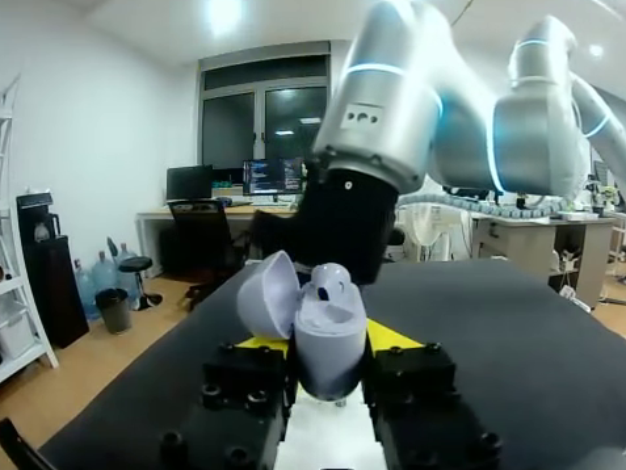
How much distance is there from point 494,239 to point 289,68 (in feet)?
9.053

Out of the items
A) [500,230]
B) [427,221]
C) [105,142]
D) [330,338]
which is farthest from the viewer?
[105,142]

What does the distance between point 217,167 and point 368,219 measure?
10.774 feet

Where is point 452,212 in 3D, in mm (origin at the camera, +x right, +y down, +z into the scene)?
(600, -93, 1085)

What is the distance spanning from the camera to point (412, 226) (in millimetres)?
1190

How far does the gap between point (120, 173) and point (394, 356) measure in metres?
2.794

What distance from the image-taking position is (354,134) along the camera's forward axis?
7.13 inches

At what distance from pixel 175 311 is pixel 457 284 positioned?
2.083 meters

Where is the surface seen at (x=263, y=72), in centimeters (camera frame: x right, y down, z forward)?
(-61.8, -190.3, 283.3)

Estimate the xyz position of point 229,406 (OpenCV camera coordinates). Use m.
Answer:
(-0.025, 0.049, 0.066)

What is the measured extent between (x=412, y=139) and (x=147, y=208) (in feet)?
9.716

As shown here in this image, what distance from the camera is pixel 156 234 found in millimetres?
2671

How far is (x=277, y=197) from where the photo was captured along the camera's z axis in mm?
2621

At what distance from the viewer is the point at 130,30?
1620mm

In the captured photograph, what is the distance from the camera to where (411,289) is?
0.501 meters

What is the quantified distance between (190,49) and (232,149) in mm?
1325

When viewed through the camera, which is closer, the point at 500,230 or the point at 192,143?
the point at 500,230

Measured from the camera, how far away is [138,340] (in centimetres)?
148.8

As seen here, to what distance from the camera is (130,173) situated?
7.312ft

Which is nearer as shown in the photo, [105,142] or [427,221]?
[427,221]

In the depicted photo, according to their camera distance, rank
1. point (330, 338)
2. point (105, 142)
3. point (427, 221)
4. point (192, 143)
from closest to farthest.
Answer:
1. point (330, 338)
2. point (427, 221)
3. point (105, 142)
4. point (192, 143)

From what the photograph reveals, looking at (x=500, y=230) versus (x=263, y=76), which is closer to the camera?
(x=500, y=230)

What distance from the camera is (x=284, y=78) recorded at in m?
2.812
